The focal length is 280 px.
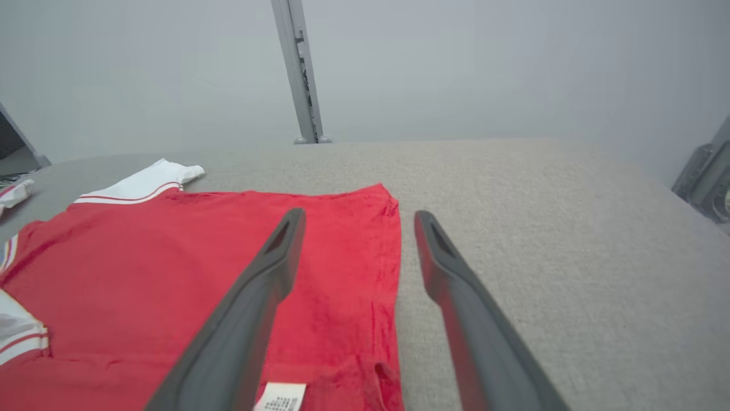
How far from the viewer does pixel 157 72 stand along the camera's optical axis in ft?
2.332

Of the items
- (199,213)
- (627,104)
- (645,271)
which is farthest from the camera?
(627,104)

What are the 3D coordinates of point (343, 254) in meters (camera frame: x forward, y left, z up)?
(0.245, 0.017, -0.046)

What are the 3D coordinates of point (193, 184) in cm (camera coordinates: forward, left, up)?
(37.1, 22.9, 2.3)

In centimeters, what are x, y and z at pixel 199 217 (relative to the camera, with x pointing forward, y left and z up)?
(30.0, 17.7, -1.7)

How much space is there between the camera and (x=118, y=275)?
0.810 ft

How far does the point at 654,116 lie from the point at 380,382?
888 mm

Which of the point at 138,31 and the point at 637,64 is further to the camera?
the point at 138,31

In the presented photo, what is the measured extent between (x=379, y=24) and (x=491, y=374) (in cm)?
68.6

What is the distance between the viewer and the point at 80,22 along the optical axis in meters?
0.649

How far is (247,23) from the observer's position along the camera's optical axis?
0.622 m

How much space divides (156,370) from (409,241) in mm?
212

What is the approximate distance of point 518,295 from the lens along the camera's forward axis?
0.681 ft

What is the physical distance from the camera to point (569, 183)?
318mm

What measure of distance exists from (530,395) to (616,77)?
2.700ft

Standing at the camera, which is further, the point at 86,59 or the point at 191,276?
the point at 86,59

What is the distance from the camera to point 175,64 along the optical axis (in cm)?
69.5

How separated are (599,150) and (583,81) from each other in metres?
0.343

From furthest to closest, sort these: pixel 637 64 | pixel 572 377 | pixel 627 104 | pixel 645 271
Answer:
pixel 627 104
pixel 637 64
pixel 645 271
pixel 572 377

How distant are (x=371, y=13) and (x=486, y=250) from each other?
1.867 feet

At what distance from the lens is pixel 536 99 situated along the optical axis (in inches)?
25.51

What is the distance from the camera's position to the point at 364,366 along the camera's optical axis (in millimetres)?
169

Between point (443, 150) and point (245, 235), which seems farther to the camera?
point (443, 150)
